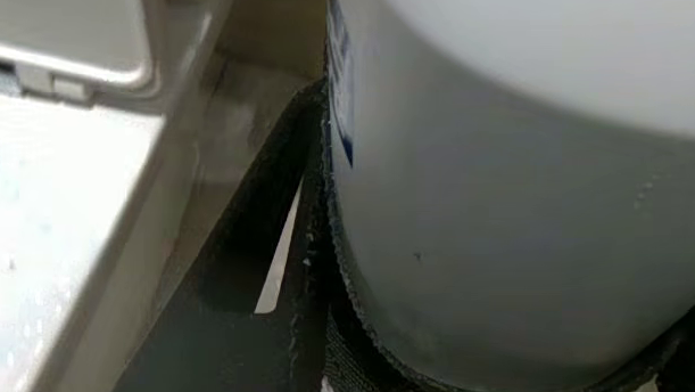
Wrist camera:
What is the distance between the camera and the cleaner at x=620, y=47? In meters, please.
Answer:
approximately 0.043 m
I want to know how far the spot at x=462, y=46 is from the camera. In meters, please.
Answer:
approximately 0.047 m
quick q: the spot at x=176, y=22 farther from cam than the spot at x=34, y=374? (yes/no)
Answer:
yes
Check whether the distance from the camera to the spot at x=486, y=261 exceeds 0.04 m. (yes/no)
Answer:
yes
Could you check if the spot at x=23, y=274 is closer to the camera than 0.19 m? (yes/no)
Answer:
no
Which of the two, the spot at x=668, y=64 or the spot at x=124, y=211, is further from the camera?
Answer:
the spot at x=124, y=211
